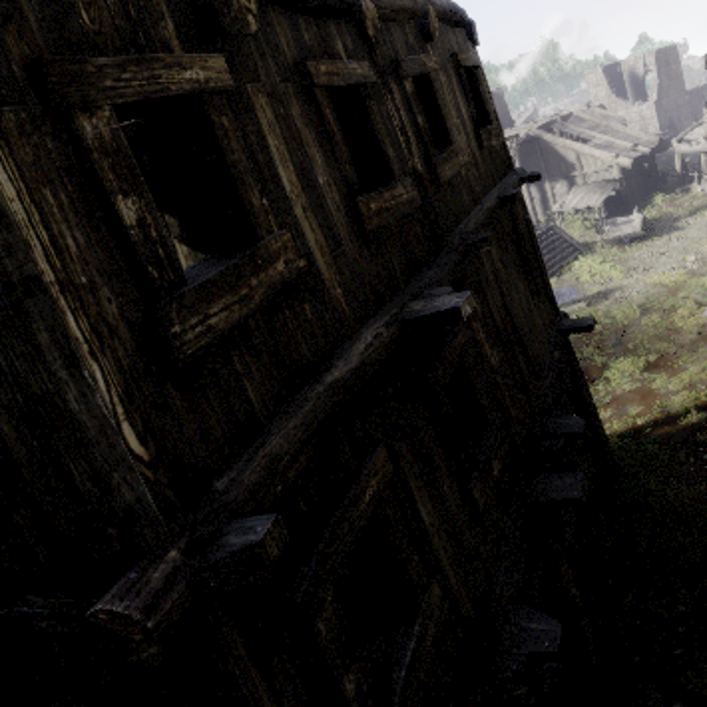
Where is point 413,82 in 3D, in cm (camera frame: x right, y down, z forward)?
(71, -329, 740)

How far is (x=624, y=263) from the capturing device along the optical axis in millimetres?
25224

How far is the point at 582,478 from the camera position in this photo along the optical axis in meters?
6.98

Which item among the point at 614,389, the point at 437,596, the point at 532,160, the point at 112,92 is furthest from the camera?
the point at 532,160

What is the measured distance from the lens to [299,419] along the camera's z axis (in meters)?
3.74

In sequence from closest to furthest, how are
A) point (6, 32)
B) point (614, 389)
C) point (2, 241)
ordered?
point (2, 241) → point (6, 32) → point (614, 389)

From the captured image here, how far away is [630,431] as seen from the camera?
48.6 ft

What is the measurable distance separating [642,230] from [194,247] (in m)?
24.0

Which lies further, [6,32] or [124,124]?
[124,124]

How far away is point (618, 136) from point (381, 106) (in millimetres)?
35258

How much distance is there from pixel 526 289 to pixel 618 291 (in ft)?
49.3

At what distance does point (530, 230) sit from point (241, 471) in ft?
27.3

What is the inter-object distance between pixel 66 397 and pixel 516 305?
6.87 meters

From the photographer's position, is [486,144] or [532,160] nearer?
[486,144]

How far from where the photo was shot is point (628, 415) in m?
15.7

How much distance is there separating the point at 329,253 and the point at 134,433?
216 cm

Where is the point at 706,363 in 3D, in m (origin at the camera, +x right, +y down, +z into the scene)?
(9.42, 0.35, 16.07)

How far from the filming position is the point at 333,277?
461 cm

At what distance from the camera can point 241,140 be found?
13.1ft

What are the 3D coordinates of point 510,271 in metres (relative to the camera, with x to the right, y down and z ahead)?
(2.22, -1.14, 8.74)

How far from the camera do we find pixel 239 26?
413 centimetres

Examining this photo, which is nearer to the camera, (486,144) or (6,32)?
(6,32)

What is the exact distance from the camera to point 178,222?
10.8 meters
